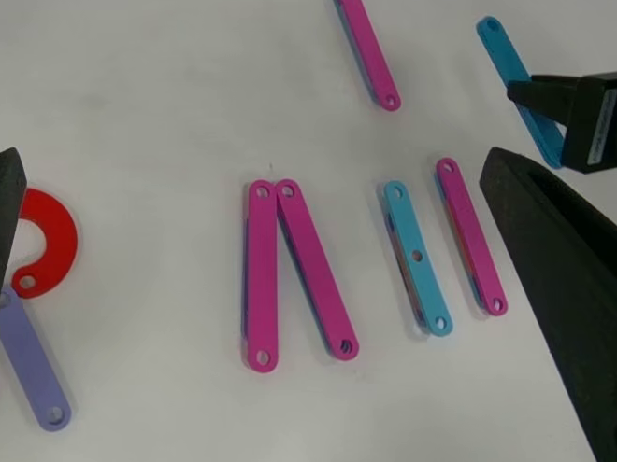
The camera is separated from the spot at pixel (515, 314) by 49.8 centimeters.
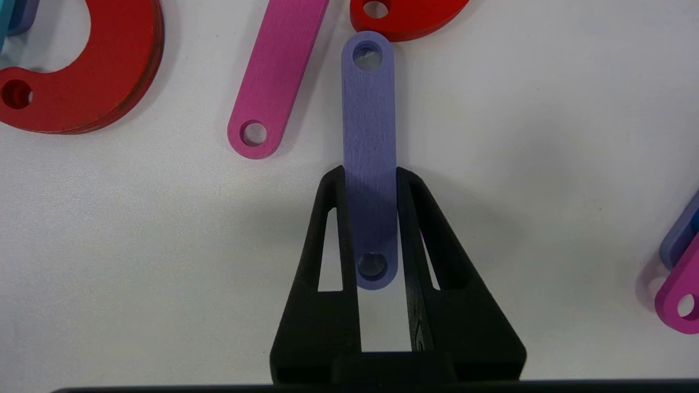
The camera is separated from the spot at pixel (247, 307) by 12.6 centimeters.
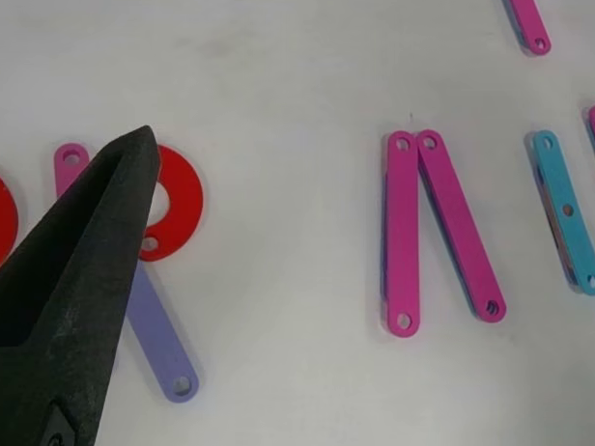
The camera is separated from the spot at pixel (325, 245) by 37.5 centimeters.
